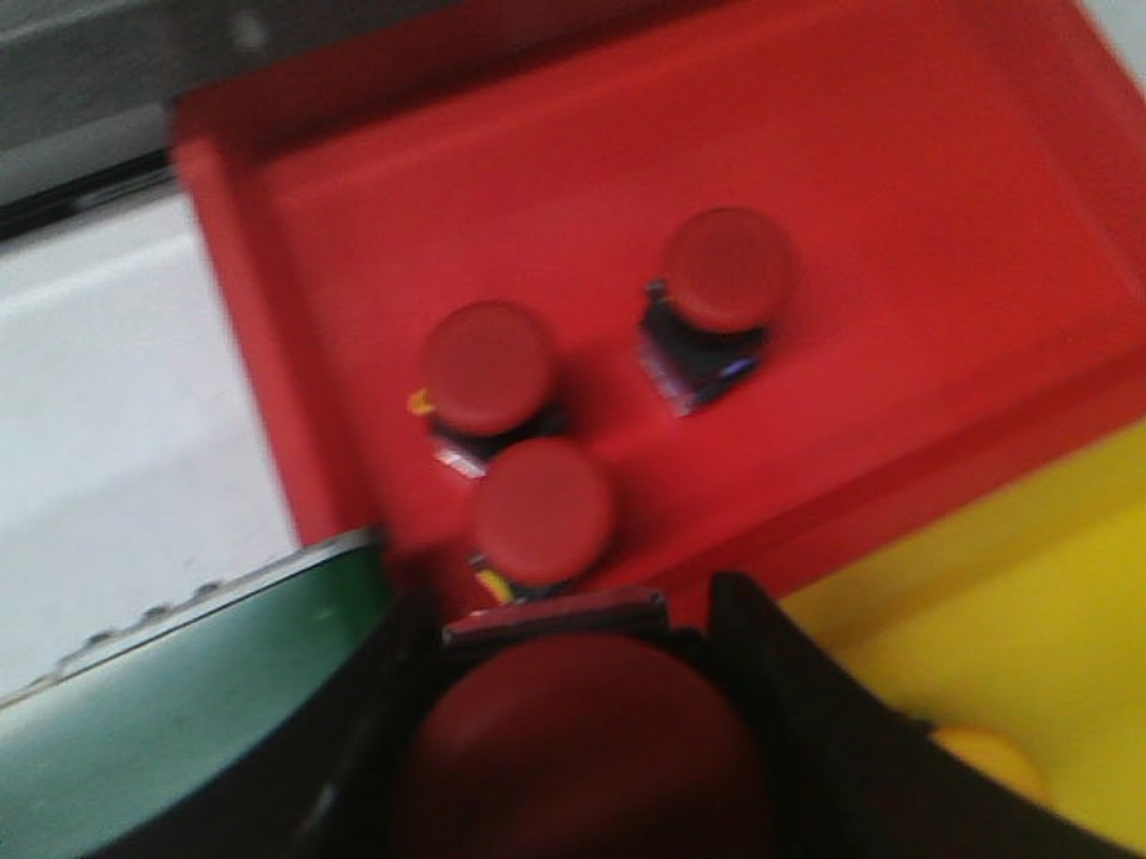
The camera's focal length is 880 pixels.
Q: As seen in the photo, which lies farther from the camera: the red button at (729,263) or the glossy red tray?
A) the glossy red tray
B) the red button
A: A
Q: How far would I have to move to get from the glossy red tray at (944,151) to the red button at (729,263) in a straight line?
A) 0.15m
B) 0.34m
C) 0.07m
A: A
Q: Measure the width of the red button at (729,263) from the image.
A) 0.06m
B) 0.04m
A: B
